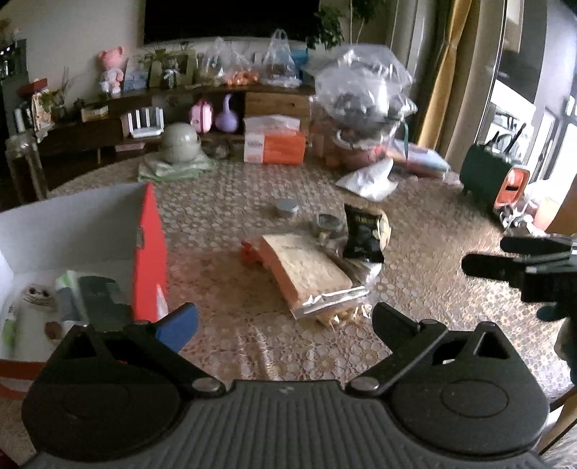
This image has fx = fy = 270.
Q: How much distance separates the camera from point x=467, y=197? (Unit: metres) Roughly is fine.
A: Somewhere near 0.60 m.
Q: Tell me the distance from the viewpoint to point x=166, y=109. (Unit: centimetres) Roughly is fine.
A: Estimated at 166 cm.
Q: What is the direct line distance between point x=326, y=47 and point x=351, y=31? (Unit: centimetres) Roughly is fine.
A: It comes to 21 cm.
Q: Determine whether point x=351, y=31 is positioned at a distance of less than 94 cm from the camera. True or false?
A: False
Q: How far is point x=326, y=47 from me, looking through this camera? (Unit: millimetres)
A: Close to 1456 mm.
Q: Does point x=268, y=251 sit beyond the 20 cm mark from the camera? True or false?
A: True
